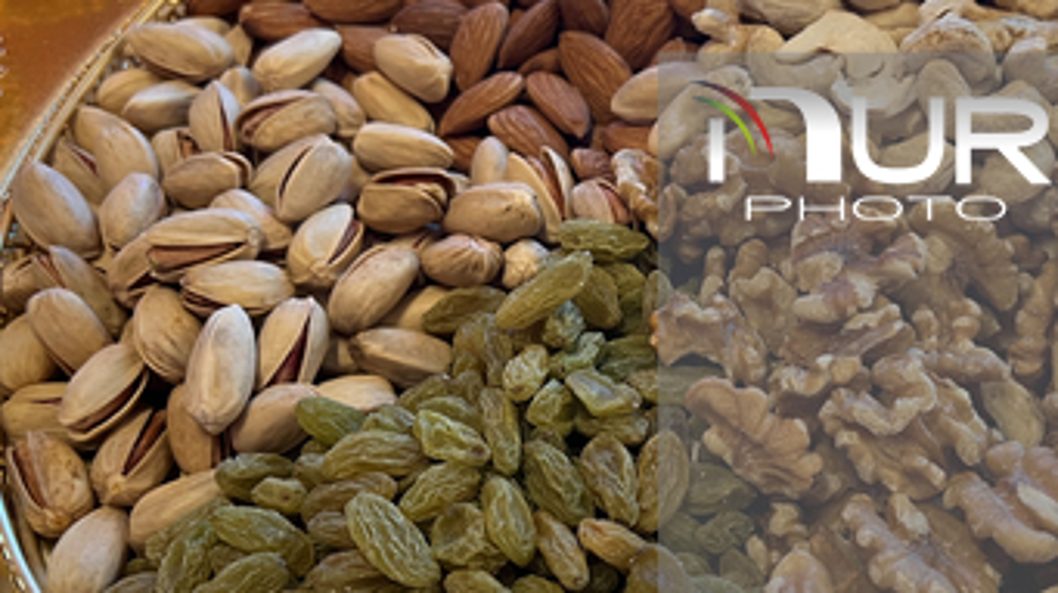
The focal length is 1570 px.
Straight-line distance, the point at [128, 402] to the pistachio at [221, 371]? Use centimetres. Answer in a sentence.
The straight-line distance between the point at [128, 402] and the pistachio at [221, 371] is 2.2 centimetres.
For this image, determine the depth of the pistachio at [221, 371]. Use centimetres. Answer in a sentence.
The camera sees the pistachio at [221, 371] at a depth of 27.0 centimetres.
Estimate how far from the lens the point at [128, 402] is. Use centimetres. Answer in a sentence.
From the lens, the point at [128, 402] is about 27.8 centimetres away.
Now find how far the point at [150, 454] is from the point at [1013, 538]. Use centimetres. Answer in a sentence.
Measured point to point, the point at [1013, 538] and the point at [150, 454] are 14.8 centimetres apart.
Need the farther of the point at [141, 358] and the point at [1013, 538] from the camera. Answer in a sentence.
In terms of distance to the camera, between the point at [141, 358] and the point at [1013, 538] the larger belongs to the point at [141, 358].
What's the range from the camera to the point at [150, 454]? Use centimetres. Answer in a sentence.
The camera sees the point at [150, 454] at a depth of 27.5 centimetres.
